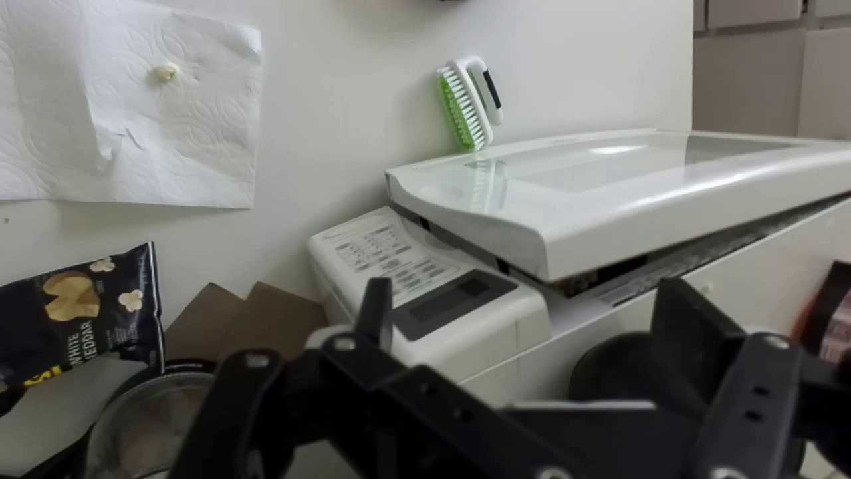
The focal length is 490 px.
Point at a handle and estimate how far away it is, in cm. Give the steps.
Location: (471, 64)
Opposite edges: (468, 57), (502, 120)
Span in pixels = √((502 - 468)² + (120 - 57)²) = 72 px
Physical span ≈ 8.4 cm
Distance from the camera = focal length × physical span / span in pixels = 490 × 8.4 / 72 = 57.2 cm
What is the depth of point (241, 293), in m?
0.533
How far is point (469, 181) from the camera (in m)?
0.451
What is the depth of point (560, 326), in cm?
32.8
